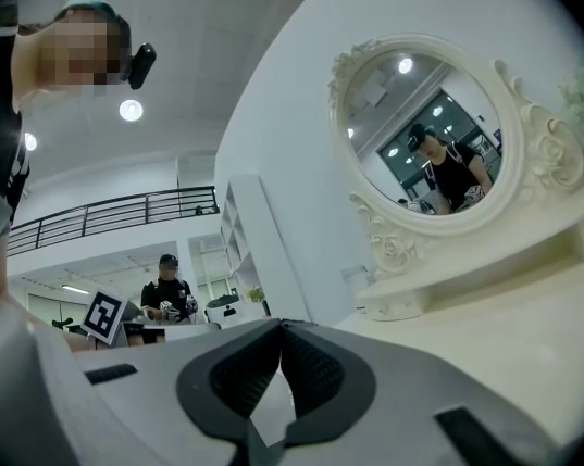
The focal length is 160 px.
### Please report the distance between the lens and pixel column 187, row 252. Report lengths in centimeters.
279.5

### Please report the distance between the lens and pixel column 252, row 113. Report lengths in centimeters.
129.1

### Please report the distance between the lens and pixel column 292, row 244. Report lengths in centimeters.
109.2

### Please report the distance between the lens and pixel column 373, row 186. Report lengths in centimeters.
51.5

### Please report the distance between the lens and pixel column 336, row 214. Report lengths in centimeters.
73.5

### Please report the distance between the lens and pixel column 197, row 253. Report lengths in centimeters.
385.6

